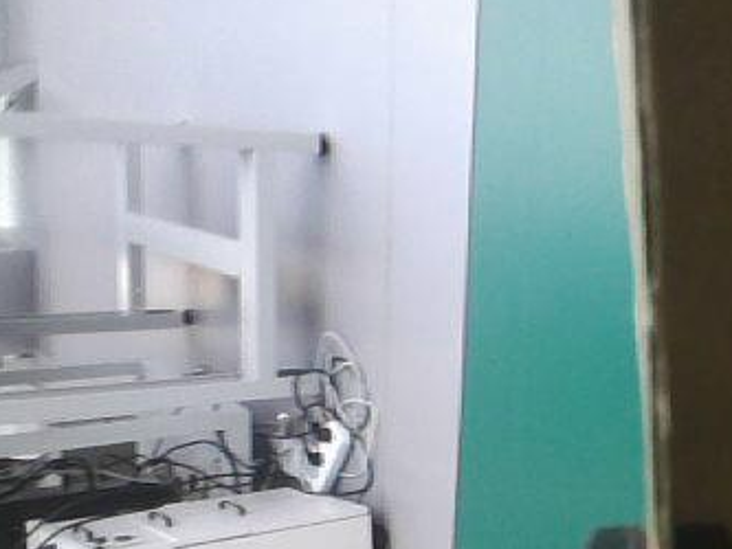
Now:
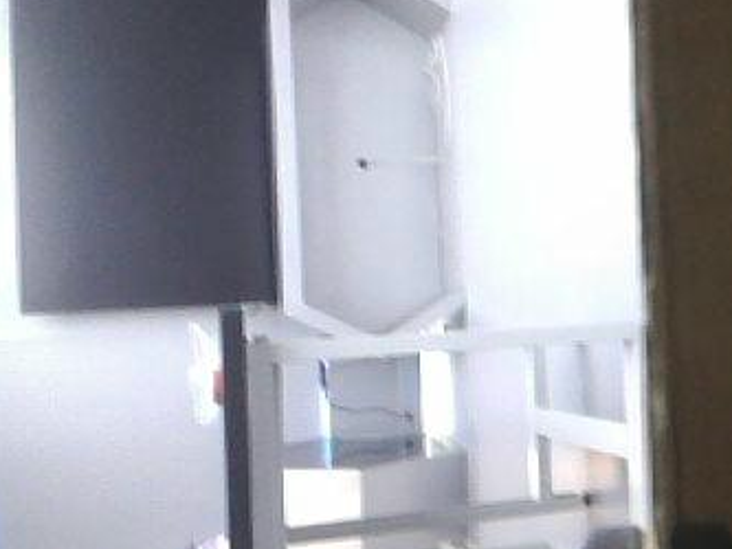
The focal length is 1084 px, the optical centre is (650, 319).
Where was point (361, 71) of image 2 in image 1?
out of view
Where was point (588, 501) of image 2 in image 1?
[189, 320]
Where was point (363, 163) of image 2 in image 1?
out of view
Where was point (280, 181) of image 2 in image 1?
out of view
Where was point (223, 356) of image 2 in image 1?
out of view
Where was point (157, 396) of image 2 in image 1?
out of view
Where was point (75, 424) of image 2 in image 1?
out of view
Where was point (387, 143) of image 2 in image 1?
out of view
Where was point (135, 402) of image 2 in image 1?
out of view
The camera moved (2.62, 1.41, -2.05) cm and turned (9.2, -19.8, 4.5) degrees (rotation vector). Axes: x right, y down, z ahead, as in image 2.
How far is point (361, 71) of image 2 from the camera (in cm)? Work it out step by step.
Same point in image 1: out of view, so can't triangulate
Depth ≈ 531.6 cm
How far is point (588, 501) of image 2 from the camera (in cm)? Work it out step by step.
Same point in image 1: (189, 320)
Lens distortion: small
Corrected for the turn = (189, 320) rotated by (-9.2, 19.8, -4.5) degrees = (593, 510)
Disparity in y = 510 − 501 = 9 px, too small to triangulate
Depth ≈ 363.5 cm
